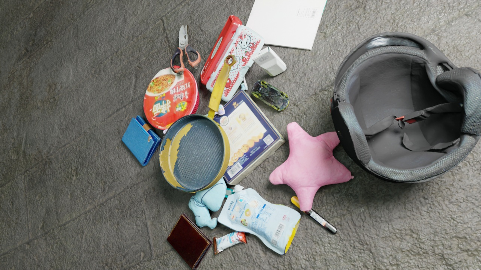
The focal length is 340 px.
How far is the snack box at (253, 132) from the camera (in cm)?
89.8
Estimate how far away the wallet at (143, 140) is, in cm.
106.7
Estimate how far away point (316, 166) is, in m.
0.74
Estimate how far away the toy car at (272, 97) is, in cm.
88.6
